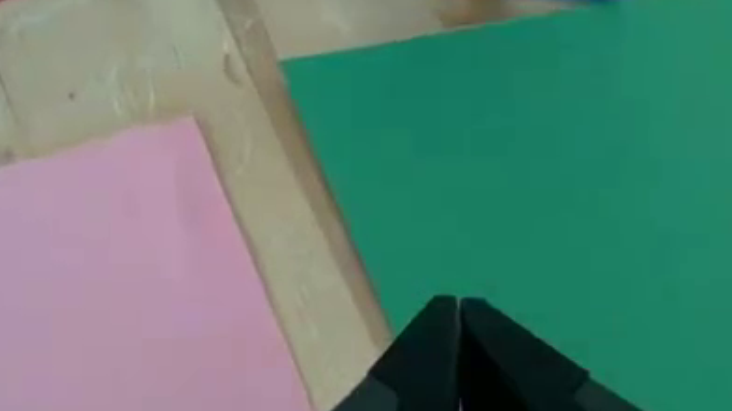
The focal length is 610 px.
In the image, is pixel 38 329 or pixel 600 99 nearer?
pixel 38 329

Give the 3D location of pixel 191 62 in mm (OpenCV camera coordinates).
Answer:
(-69, -56, 250)

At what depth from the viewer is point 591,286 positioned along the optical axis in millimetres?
214

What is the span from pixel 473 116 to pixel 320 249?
86mm

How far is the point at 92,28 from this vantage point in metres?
0.26

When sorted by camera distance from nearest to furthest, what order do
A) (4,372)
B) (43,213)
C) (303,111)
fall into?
(4,372), (43,213), (303,111)

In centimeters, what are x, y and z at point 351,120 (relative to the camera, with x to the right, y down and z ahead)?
(-0.5, -3.3, 24.2)

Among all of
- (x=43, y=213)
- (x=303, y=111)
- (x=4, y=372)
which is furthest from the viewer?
(x=303, y=111)

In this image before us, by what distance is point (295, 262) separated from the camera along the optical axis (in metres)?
0.21

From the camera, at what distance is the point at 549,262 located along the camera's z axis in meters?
0.22

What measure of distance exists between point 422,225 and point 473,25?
0.351 ft

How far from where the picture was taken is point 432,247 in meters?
0.22

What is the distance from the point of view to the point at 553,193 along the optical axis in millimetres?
233

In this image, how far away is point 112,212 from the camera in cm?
21.4

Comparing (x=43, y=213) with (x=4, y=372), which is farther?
(x=43, y=213)

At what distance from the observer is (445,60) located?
0.26 m

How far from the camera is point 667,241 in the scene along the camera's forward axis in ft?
0.74

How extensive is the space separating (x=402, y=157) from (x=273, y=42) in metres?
0.08

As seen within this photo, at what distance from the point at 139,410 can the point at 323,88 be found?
5.33 inches

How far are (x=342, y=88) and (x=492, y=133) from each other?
0.206 ft

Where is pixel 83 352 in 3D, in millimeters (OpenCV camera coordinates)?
(-85, 45, 190)

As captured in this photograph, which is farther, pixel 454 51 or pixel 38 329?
pixel 454 51

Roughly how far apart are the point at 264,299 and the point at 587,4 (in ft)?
0.68
